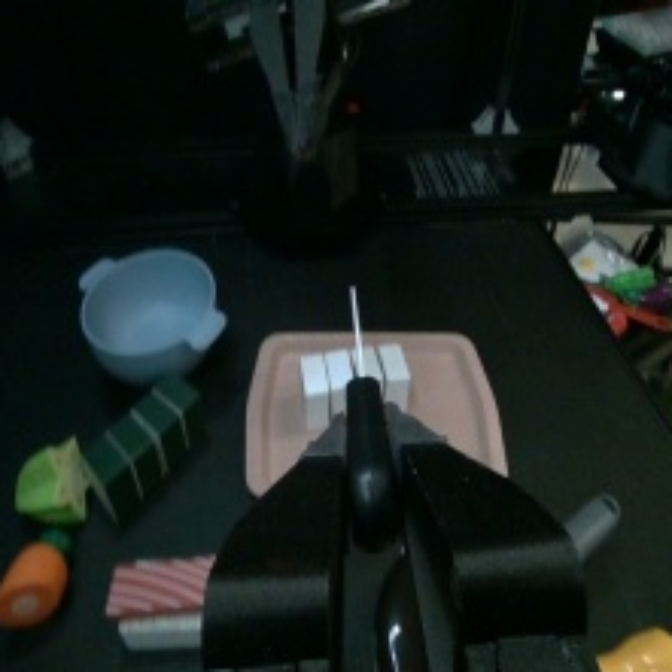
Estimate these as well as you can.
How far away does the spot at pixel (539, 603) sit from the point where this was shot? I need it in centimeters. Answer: I'd estimate 7.0cm.
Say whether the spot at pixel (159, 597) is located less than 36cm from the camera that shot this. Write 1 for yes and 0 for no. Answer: 1
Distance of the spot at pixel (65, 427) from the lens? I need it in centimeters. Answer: Estimated at 41.7cm.
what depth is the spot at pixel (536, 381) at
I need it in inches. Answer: That's 18.1in.
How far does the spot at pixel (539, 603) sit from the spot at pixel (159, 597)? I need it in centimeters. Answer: It's about 27.1cm.
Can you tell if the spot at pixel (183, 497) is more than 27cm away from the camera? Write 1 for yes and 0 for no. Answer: 1
